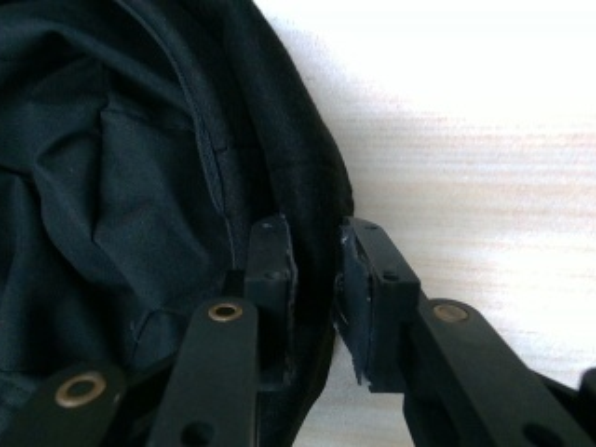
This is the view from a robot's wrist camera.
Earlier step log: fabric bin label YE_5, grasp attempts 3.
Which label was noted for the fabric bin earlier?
The fabric bin label was YE_5.

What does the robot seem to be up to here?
It seems to be grasping the edge of a dark piece of cloth.

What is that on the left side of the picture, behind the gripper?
It is a crumpled piece of dark fabric with a thick, seamed edge.

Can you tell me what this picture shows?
A two-fingered black gripper is positioned around the edge of a piece of dark fabric lying on a pale, wood-grained surface.

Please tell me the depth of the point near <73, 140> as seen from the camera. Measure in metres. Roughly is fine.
0.16 meters

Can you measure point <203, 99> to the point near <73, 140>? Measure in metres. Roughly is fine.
0.08 meters

